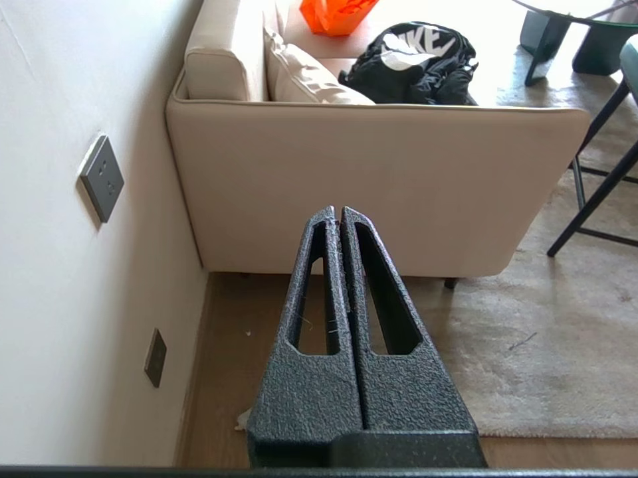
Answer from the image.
### Measure how far the spot at pixel x=500, y=374 and the spot at pixel x=518, y=330 are from each other. Use mm. Return JSON.
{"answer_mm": 163}

### Measure how far the spot at pixel x=435, y=238 and the spot at pixel x=227, y=382 are from each other. Use mm. Return JSON.
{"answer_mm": 662}

### Measure how far the spot at pixel x=609, y=317 and the spot at pixel x=325, y=113 are from each other. Use mm. Return JSON.
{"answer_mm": 1115}

### Say whether the spot at pixel x=518, y=330 is located less than 800 millimetres from the camera that shot this. Return JSON.
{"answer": false}

### How far into the scene is the spot at pixel x=435, y=238, counting from the camera (mm)? Return JSON.
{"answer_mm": 1102}

### Which lies at a shorter distance from the camera: the spot at pixel x=500, y=374 or the spot at pixel x=569, y=143? Return JSON.
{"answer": "spot at pixel x=569, y=143"}

### distance from camera to the spot at pixel x=227, y=382 (mm)? Return JSON.
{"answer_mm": 1145}

### Of the spot at pixel x=325, y=113 and the spot at pixel x=609, y=317, which has the smaller depth? Return JSON.
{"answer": "spot at pixel x=325, y=113"}

